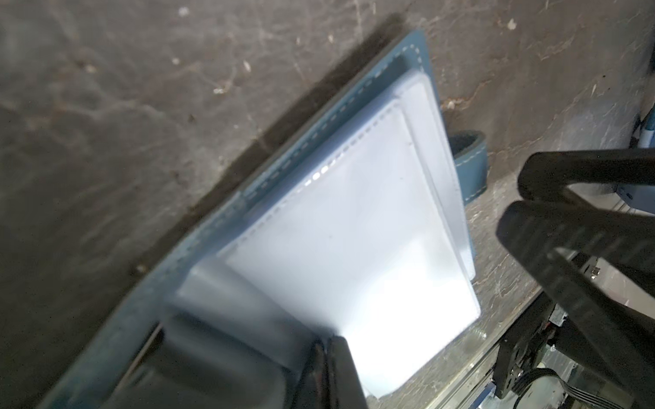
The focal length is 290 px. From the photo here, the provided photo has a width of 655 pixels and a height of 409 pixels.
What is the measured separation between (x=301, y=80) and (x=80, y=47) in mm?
39

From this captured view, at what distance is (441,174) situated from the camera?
8.5 cm

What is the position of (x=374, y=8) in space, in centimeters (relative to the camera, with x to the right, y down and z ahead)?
(1.2, -4.5, 7.0)

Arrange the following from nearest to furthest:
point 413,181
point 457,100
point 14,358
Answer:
point 14,358 < point 413,181 < point 457,100

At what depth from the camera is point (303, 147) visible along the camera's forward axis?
6.6 cm

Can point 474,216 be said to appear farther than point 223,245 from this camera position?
Yes

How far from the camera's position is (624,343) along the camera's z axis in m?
0.080

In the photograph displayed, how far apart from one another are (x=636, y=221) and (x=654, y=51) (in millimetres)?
283

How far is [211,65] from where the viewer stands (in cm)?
5.4

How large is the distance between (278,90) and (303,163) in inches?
0.62

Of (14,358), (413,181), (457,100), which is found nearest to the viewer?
(14,358)

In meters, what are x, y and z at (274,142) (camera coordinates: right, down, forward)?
(-0.012, -0.014, 0.067)

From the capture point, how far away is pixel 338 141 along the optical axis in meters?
0.066

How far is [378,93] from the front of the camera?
7.1 centimetres

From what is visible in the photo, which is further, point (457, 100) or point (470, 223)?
point (470, 223)

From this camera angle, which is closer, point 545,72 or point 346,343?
point 346,343

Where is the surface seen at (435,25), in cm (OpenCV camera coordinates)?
(3.2, -4.9, 8.4)

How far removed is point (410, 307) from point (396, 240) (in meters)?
0.031

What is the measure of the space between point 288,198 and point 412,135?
1.39 inches

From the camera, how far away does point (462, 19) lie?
0.294ft

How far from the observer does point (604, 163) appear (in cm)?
9.5

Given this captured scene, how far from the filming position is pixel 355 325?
0.310ft

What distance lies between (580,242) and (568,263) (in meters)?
0.011
